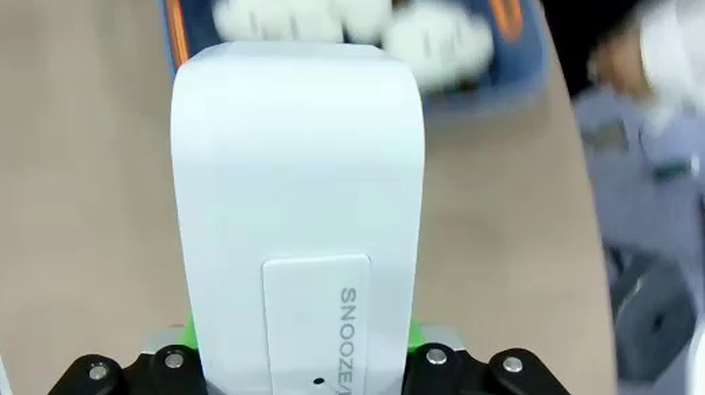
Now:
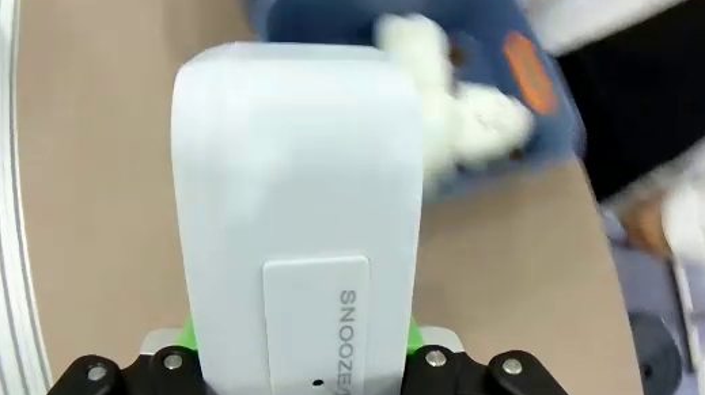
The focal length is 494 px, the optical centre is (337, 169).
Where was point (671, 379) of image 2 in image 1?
[683, 331]
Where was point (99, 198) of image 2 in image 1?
[27, 136]
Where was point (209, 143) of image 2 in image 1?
moved
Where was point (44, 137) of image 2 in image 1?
out of view
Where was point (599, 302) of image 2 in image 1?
[573, 261]
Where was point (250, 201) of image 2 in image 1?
moved
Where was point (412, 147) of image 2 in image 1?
moved
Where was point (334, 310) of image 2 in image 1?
moved
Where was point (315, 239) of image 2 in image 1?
moved
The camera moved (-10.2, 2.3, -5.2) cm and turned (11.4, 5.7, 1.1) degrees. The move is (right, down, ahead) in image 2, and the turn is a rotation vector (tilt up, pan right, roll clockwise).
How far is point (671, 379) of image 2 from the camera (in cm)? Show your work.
Match in image 1: (683, 331)
Lens distortion: too large to triangulate
Estimated depth ≈ 94.3 cm
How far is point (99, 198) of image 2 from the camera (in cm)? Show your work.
Match in image 1: (27, 136)
Lens distortion: too large to triangulate
Estimated depth ≈ 39.9 cm
